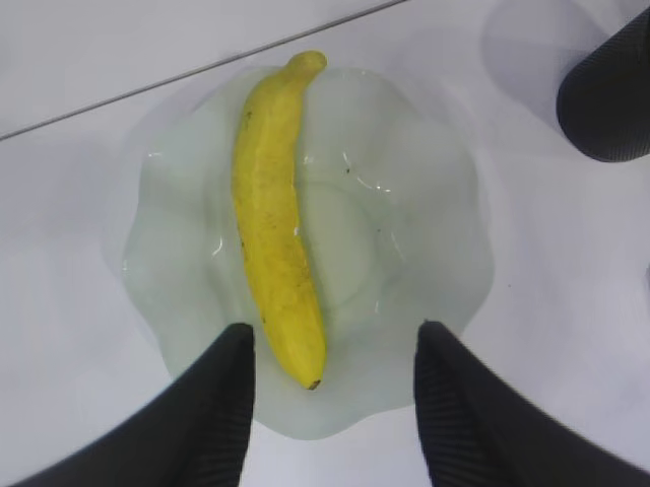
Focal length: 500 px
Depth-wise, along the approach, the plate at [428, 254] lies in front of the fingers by 21 centimetres.
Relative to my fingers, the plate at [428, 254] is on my right.
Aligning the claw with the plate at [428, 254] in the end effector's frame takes 7 centimetres to the right and 7 centimetres down.
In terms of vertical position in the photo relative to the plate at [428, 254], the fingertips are further down.
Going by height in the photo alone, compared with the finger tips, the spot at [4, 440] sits lower.
